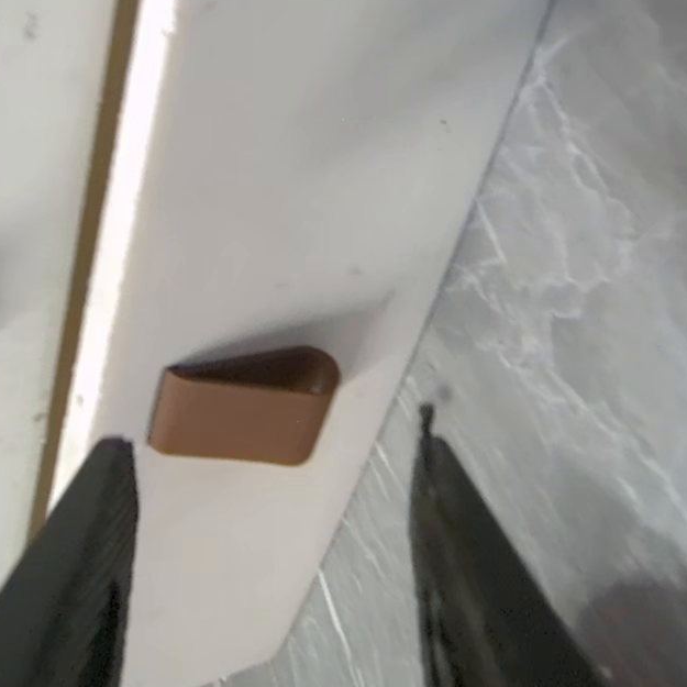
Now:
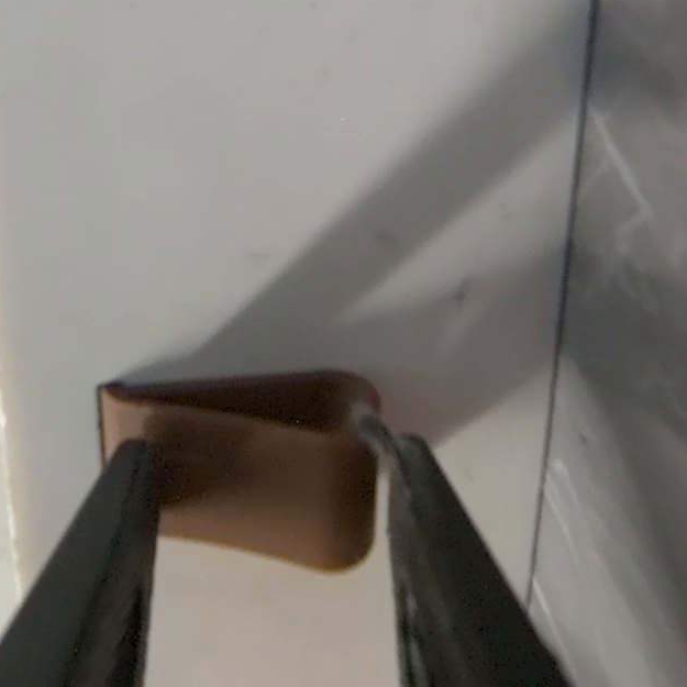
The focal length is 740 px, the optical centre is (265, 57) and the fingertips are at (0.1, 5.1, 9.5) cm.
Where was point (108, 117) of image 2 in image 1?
[218, 197]
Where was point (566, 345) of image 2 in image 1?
[433, 318]
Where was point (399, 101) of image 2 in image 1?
[380, 185]
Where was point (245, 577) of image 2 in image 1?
[235, 474]
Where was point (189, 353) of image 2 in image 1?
[224, 344]
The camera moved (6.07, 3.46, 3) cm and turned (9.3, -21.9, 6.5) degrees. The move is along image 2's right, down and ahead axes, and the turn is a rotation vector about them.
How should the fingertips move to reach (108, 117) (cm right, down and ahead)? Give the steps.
Match in image 1: (218, 197)
Lens distortion: small
Corrected for the turn = (218, 197) rotated by (-9.3, 21.9, -6.5) degrees = (540, 327)
Parallax in x = 540 − 108 = 432 px
Pixels from centre = 540 − 265 = 275 px
Depth = (focal length × move right − pixels from centre × move ahead) / parallax = (740 × 6.07 − 275 × 3) / 432 = (4491.8 − 825) / 432 = 3666.8 / 432 = 8.5 cm
Right of the camera = (x − centre x) × depth / focal length = (108 − 265) × 8.5 / 740 = -1.8 cm
Down from the camera = (y − centre y) × depth / focal length = (117 − 57) × 8.5 / 740 = 0.7 cm
Offset = (right, down, depth) − fingertips = (-1.8, 0.7, 8.5) − (0.1, 5.1, 9.5) = (-1.9, -4.4, -1.0) cm
Between the fingers? no
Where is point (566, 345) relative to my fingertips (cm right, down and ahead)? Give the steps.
Match in image 1: (433, 318)
Lens distortion: small
Corrected for the turn = (433, 318) rotated by (-9.3, 21.9, -6.5) degrees = (858, 489)
Parallax in x = 858 − 566 = 292 px
Pixels from centre = 858 − 265 = 593 px
Depth = (focal length × move right − pixels from centre × move ahead) / parallax = (740 × 6.07 − 593 × 3) / 292 = (4491.8 − 1779) / 292 = 2712.8 / 292 = 9.3 cm
Right of the camera ≈ 3.8 cm
Down from the camera ≈ 3.4 cm
Offset = (right, down, depth) − fingertips = (3.8, 3.4, 9.3) − (0.1, 5.1, 9.5) = (3.7, -1.7, -0.2) cm
Between the fingers? maybe
